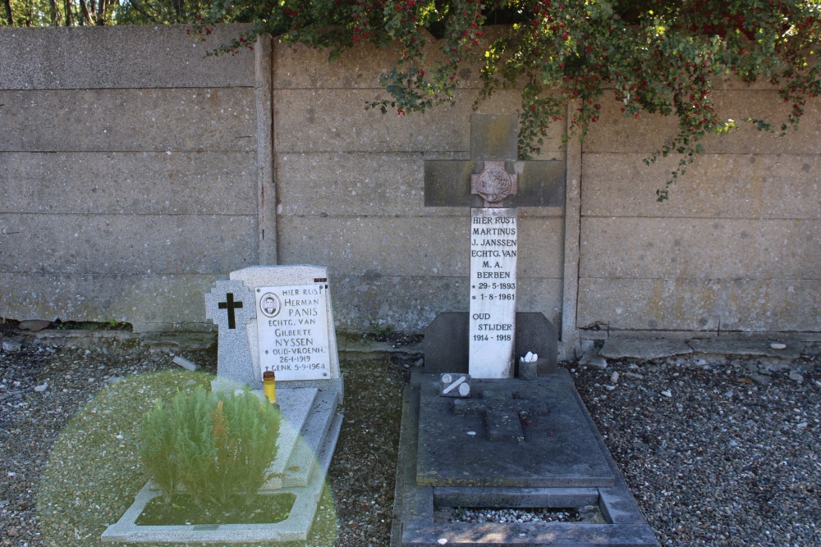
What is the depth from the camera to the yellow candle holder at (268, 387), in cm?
418.8
